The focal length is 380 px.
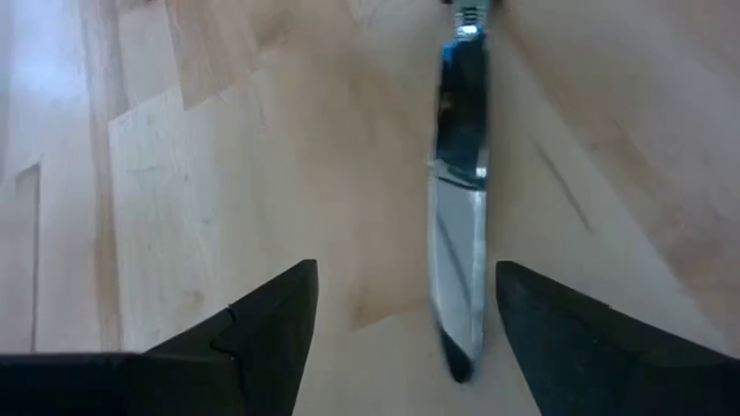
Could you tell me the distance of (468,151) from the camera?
0.357ft

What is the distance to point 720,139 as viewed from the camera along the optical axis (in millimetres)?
99

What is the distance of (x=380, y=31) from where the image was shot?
14.5 centimetres

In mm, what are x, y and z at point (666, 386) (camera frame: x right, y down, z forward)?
(41, 25, 52)

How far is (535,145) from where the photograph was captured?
11.3 cm

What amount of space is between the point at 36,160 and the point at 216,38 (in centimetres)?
11.0

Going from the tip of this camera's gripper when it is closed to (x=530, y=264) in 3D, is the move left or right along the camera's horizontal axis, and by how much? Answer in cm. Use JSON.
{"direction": "right", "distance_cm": 3.3}

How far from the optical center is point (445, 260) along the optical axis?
103 millimetres

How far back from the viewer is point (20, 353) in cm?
15.2

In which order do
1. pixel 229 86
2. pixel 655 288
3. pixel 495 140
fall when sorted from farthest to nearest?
pixel 229 86 → pixel 495 140 → pixel 655 288

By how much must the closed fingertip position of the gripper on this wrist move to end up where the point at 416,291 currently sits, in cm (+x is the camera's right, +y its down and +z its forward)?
(0.3, 0.5, 0.1)

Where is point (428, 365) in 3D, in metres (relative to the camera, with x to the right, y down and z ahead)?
(0.015, 0.043, 0.103)

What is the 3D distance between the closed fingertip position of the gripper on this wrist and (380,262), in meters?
0.011

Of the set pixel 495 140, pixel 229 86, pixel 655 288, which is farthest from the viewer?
pixel 229 86

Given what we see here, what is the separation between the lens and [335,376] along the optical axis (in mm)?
109

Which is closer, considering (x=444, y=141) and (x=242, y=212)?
(x=444, y=141)

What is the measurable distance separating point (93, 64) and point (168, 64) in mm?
54

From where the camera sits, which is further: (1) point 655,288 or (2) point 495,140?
(2) point 495,140

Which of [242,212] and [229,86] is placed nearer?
[242,212]

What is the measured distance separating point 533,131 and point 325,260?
0.077 m

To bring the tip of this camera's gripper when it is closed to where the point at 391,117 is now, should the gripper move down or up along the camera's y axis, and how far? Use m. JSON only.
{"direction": "up", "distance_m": 0.052}

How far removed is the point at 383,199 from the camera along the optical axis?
0.402ft

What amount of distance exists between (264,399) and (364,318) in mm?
46

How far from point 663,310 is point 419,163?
0.249 ft

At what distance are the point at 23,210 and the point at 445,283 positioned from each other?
0.199m

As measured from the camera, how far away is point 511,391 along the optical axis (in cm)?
9.5

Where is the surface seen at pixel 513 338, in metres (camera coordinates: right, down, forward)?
(0.035, 0.032, 0.094)
